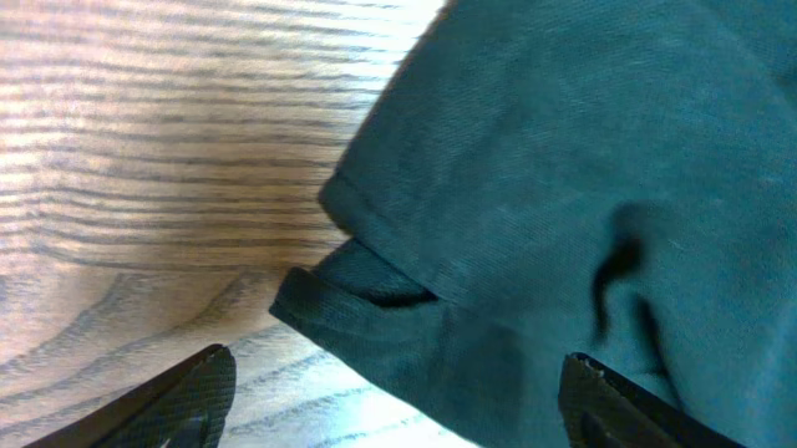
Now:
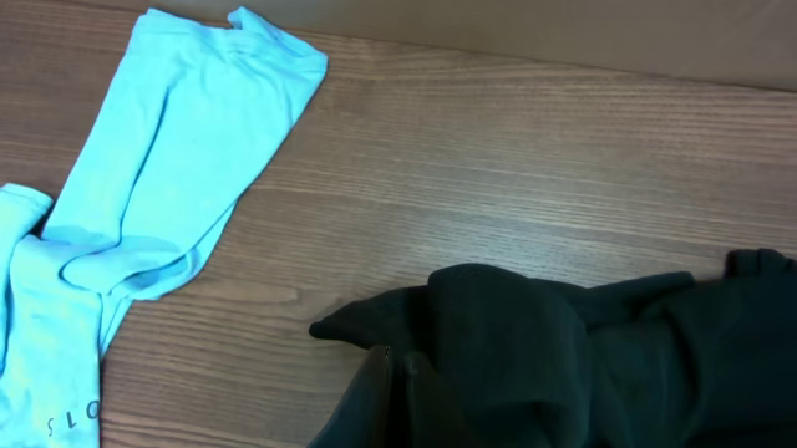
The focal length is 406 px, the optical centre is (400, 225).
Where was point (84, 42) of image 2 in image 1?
out of view
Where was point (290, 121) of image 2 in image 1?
out of view
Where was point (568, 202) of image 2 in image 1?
out of view
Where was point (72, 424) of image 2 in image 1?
out of view
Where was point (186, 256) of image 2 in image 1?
out of view
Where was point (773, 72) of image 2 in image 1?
out of view
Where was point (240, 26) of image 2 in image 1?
out of view
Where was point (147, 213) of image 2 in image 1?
out of view
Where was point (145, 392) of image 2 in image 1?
out of view
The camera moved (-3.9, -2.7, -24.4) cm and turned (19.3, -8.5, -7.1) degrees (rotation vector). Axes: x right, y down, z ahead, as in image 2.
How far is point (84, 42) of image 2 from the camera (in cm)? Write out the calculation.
Match in image 1: out of view, so can't triangulate
Depth: about 41.0 cm
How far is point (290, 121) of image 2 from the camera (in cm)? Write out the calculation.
Match in image 1: out of view, so can't triangulate
Depth: about 38.2 cm
